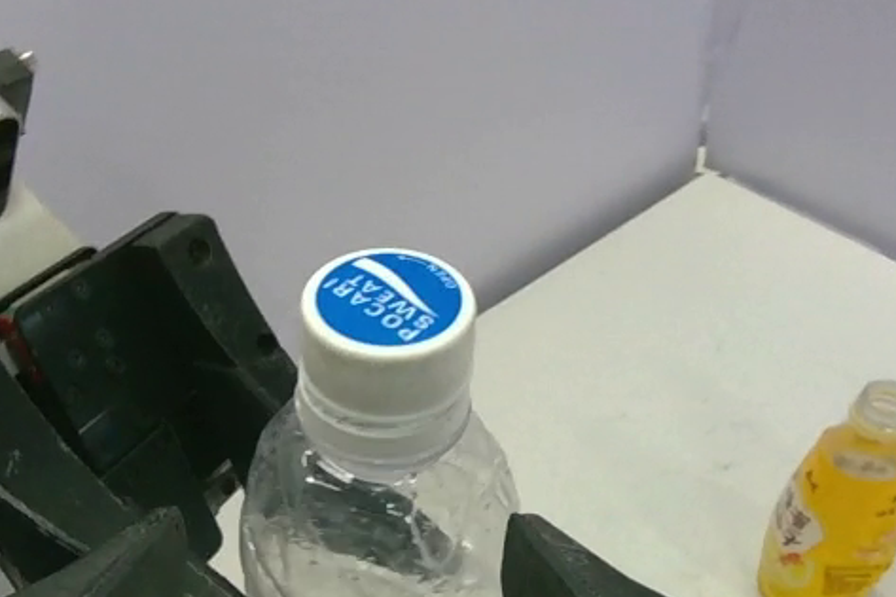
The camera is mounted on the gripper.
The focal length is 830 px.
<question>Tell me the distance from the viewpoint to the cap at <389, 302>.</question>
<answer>13.7 cm.</answer>
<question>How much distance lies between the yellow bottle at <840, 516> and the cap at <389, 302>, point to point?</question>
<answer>43.6 cm.</answer>
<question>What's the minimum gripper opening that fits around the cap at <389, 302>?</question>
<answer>2.9 cm.</answer>
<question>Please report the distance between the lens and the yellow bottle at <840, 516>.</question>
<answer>46.9 cm.</answer>
